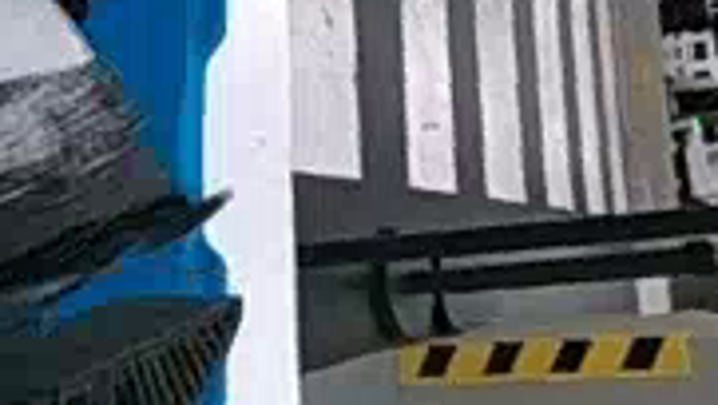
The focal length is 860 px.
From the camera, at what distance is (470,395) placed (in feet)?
7.791

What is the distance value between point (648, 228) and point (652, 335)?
84.9cm

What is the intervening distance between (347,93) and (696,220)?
1140 millimetres

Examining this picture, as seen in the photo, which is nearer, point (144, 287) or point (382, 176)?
point (144, 287)

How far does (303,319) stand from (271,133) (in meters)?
1.547

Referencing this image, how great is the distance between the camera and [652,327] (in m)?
2.343

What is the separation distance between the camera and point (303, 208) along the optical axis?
2080 mm

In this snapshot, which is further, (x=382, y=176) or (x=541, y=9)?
(x=541, y=9)

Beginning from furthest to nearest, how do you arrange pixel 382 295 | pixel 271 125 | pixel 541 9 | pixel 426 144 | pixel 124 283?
pixel 541 9 → pixel 426 144 → pixel 382 295 → pixel 271 125 → pixel 124 283

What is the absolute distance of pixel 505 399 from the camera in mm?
2329

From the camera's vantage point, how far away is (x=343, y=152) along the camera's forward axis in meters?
2.275

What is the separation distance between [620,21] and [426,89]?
4479mm

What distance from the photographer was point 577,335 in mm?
2310

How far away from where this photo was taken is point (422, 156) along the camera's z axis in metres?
2.748

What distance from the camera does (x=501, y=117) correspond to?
3.518 metres

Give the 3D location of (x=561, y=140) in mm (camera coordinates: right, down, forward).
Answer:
(1082, -325, 4519)

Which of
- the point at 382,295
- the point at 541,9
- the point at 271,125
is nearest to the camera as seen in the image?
the point at 271,125

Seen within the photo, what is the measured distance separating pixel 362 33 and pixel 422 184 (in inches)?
21.61

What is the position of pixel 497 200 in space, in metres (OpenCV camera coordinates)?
(0.557, -0.007, 3.424)

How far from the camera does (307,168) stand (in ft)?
6.948

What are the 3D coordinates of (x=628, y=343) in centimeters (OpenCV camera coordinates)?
(69.8, 36.9, 219.5)

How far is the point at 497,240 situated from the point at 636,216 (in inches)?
10.21
